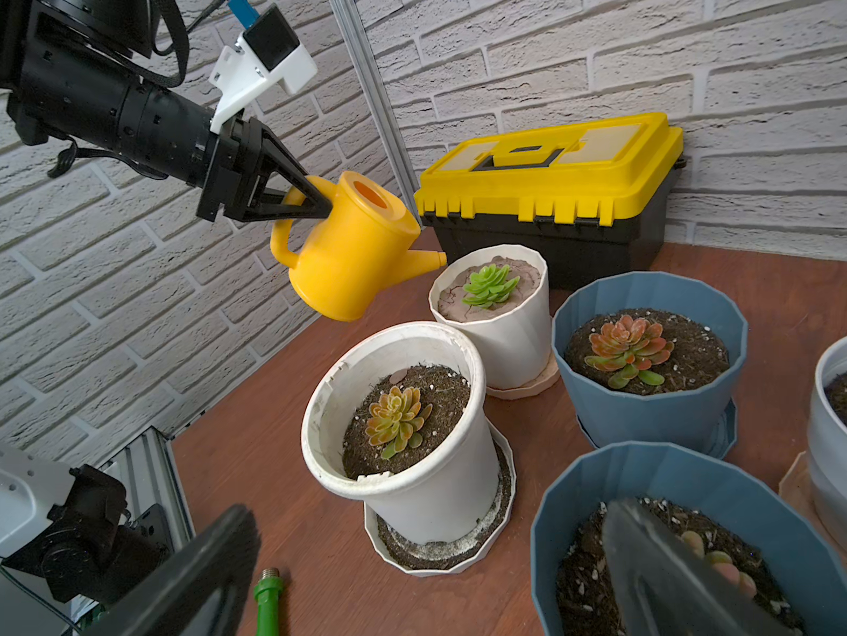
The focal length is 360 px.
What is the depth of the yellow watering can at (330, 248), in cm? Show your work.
Real size ≈ 14.0 cm
Edges: (289, 274), (403, 204)
Apparent size = √((403 − 289)² + (274 − 204)²) = 134 px
Depth = focal length × real size ÷ apparent size = 360 × 14.0 ÷ 134 = 37.6 cm
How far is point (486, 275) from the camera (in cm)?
40.8
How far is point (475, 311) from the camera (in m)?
0.414
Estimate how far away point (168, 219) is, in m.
0.629
